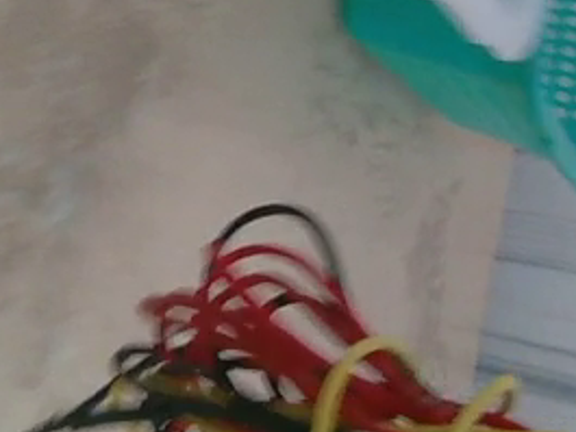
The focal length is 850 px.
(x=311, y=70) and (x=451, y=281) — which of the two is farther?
(x=451, y=281)

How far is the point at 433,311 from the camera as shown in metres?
0.619

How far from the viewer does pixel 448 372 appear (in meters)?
0.677

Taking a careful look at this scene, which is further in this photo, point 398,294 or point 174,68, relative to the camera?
point 398,294

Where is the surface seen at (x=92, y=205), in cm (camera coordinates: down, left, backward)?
(-0.4, 6.2, -27.0)

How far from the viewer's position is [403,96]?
498 millimetres

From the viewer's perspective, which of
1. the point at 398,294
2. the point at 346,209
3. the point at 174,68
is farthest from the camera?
the point at 398,294

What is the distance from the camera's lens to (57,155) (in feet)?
0.824

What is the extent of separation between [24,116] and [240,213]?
129mm

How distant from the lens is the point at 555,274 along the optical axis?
0.810 m

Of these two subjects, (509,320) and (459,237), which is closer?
(459,237)

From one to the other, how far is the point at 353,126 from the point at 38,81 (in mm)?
227

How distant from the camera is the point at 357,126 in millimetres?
445

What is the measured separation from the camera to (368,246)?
0.485 m

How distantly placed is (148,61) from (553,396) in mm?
630

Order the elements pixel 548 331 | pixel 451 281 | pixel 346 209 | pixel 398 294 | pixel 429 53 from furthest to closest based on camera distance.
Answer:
pixel 548 331 → pixel 451 281 → pixel 398 294 → pixel 346 209 → pixel 429 53

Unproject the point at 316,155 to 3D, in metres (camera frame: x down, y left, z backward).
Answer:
(-0.030, -0.014, -0.407)

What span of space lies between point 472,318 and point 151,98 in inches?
19.42

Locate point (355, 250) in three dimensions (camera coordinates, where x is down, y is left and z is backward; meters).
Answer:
(0.018, -0.037, -0.469)

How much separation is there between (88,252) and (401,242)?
29.3 cm

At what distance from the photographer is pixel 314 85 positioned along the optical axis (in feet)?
1.289

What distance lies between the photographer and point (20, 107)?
23.4 centimetres

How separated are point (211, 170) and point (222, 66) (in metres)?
0.040
